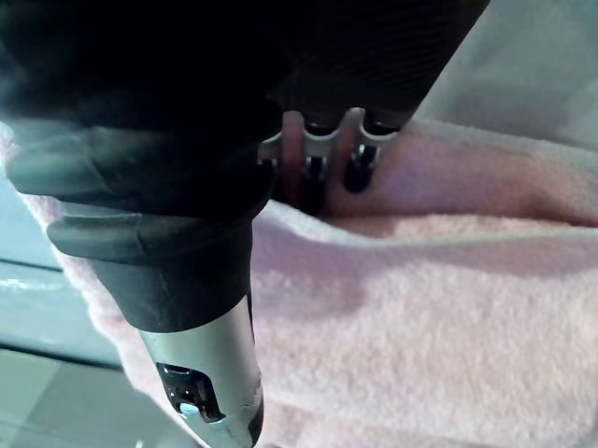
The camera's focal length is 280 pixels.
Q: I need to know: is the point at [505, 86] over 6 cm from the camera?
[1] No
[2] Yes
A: [2]
